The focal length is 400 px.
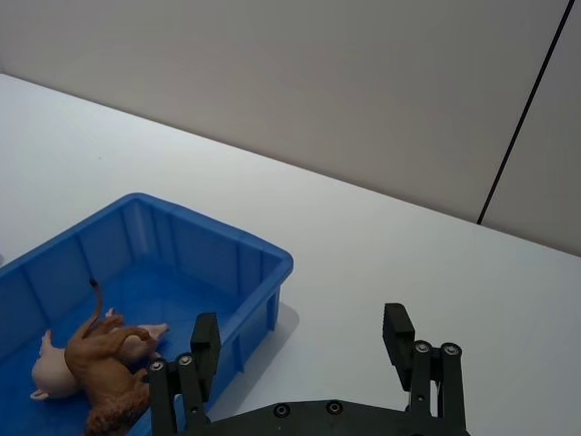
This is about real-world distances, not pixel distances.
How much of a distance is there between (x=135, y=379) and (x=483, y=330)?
0.29 metres

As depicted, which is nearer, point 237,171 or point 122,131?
point 237,171

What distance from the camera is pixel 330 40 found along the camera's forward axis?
0.47 metres

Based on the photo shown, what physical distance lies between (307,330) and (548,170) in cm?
31.0

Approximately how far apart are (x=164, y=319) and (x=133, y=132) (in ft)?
1.30

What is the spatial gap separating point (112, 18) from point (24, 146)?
239 mm

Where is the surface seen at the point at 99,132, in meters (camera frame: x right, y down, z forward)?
(-0.304, -0.136, 0.626)

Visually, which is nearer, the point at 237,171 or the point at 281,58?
the point at 281,58

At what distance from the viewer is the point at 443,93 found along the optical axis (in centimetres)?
43.5

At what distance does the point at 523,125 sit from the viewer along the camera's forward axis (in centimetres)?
41.1

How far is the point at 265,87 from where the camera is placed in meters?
0.54

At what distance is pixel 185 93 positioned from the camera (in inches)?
24.26

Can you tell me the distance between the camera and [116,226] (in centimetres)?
35.8

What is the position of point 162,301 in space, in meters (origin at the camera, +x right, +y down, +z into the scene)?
(-0.115, 0.075, 0.354)

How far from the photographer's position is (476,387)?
0.31m

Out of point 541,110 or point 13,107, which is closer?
point 541,110

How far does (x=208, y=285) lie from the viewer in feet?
1.22

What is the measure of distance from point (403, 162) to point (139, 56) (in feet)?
1.46

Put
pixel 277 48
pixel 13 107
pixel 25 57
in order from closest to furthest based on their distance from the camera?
pixel 277 48 < pixel 13 107 < pixel 25 57

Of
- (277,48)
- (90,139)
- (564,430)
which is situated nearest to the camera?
(564,430)

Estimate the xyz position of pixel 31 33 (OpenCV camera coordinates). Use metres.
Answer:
(-0.479, -0.342, 0.723)

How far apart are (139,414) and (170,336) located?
8.2 centimetres

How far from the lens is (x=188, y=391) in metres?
0.14
